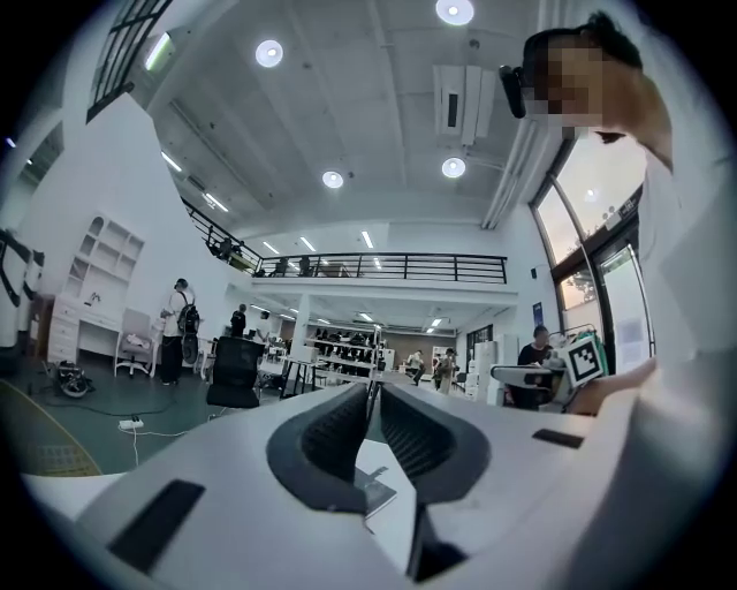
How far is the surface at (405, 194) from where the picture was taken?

Estimated at 5.11 metres.

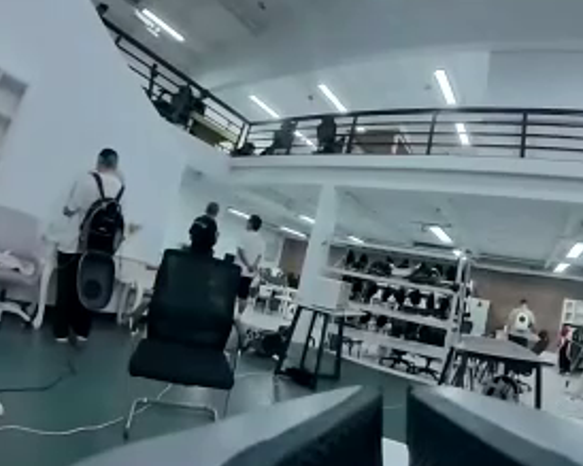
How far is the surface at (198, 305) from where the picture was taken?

Estimated at 1.94 metres.

